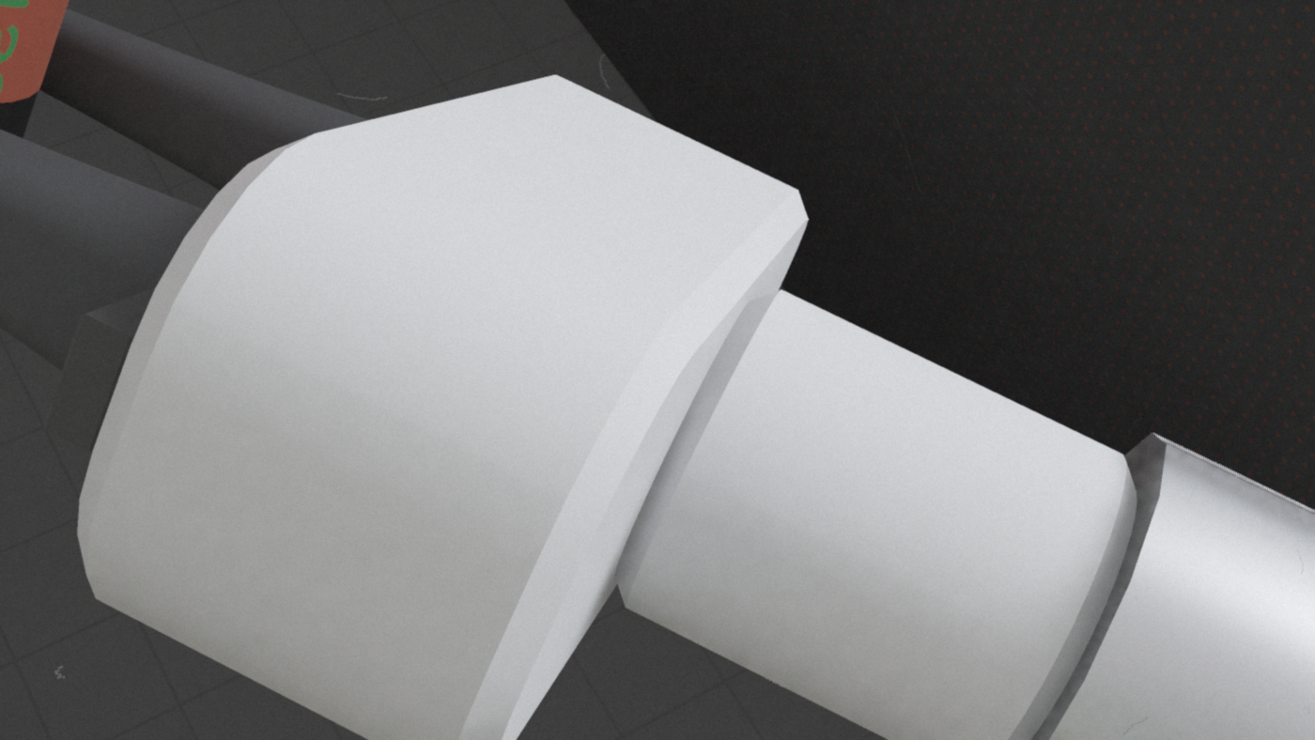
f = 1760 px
Operator: Measure the straight-line distance from the spot at pixel (798, 708) to the spot at pixel (480, 547). [inches]
Robot: 17.5 inches.
Operator: The spot at pixel (798, 708) — depth, in inches?
Robot: 23.3 inches.
Operator: what depth is the spot at pixel (742, 652) at
[inches]
Robot: 8.6 inches.
Operator: in the picture how much farther away the spot at pixel (858, 142) is than the spot at pixel (538, 611)
[inches]
Robot: 33.4 inches.
Operator: Need to know the nearer one: the spot at pixel (507, 27) or the spot at pixel (480, 547).
Robot: The spot at pixel (480, 547).
Operator: How far is the spot at pixel (1086, 68) from me, looking through this camera, in inches?
Robot: 31.8 inches.
